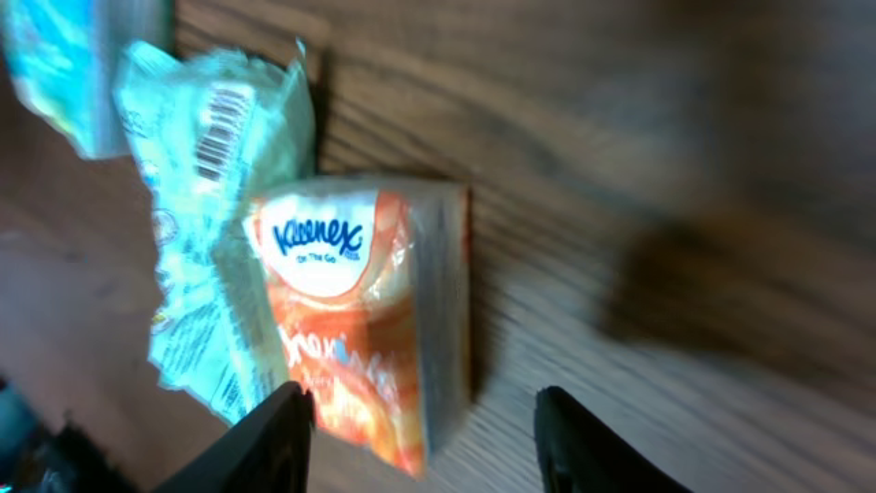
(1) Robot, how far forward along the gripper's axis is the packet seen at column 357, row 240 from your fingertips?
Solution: 0.7 inches
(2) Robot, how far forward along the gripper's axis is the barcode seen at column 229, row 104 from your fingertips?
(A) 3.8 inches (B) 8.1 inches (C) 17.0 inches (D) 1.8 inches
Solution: (D) 1.8 inches
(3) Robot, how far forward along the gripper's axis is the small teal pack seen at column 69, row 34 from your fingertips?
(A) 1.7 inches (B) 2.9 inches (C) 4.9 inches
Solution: (B) 2.9 inches
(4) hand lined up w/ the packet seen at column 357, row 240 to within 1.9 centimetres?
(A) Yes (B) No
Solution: (B) No
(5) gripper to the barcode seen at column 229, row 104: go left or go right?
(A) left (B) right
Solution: (A) left
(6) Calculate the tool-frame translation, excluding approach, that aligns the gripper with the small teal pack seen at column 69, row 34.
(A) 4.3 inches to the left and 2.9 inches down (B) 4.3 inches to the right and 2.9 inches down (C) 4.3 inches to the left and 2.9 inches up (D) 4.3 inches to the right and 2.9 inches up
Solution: (C) 4.3 inches to the left and 2.9 inches up
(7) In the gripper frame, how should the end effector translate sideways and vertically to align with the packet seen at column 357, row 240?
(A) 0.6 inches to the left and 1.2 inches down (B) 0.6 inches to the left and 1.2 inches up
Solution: (B) 0.6 inches to the left and 1.2 inches up
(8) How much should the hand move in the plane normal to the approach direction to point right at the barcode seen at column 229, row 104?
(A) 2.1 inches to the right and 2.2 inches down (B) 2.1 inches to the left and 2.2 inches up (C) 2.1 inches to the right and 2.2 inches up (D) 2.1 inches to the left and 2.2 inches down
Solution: (B) 2.1 inches to the left and 2.2 inches up
